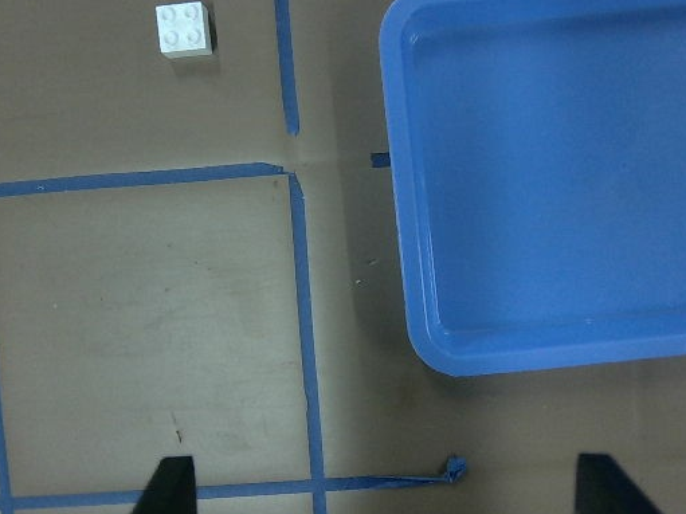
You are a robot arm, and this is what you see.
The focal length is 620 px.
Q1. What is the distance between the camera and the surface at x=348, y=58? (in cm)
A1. 44.3 centimeters.

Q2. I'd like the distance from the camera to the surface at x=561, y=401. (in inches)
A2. 18.3 inches.

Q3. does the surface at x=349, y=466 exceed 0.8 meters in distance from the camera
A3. No.

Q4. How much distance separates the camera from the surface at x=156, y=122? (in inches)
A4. 17.8 inches.

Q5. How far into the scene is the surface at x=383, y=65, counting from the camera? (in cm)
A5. 41.2 centimeters.

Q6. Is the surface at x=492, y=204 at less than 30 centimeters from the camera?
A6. No.

